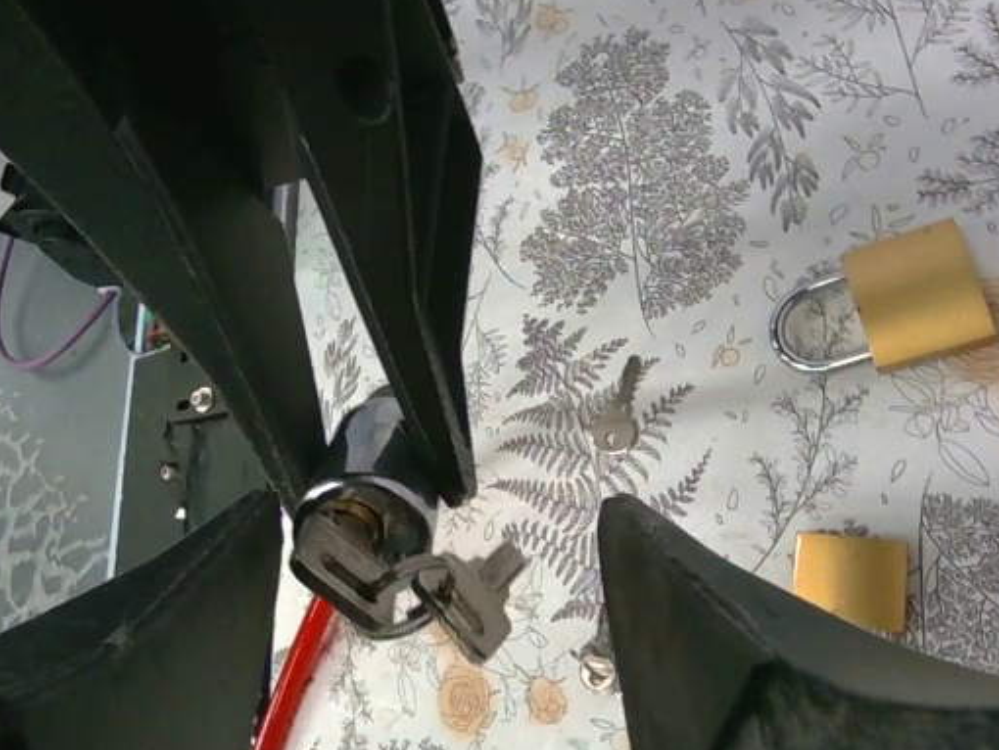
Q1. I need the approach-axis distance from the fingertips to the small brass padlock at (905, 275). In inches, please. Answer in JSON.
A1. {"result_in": 5.9}

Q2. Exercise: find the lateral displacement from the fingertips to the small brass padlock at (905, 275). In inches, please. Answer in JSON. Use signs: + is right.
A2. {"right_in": 6.6}

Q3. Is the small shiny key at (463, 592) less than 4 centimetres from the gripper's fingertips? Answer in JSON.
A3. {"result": true}

